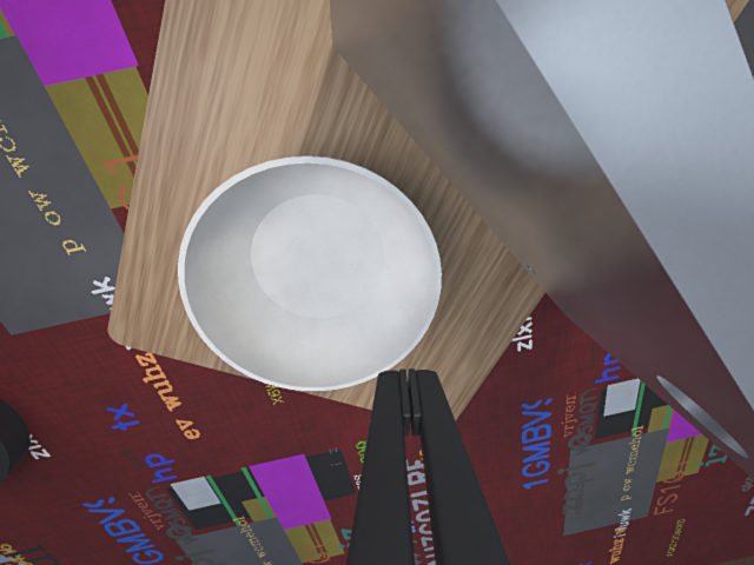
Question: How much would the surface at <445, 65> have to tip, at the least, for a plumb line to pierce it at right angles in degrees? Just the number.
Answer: 90

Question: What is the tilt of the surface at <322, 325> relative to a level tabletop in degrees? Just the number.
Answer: 41

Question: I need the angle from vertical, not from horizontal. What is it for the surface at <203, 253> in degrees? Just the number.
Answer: 19

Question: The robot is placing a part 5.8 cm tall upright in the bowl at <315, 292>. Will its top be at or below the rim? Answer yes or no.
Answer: No.

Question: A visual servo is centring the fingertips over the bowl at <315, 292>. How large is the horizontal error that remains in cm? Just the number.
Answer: 3.3

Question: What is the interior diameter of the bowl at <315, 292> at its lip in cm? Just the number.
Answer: 11.5

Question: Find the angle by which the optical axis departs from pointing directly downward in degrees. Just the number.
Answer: 26

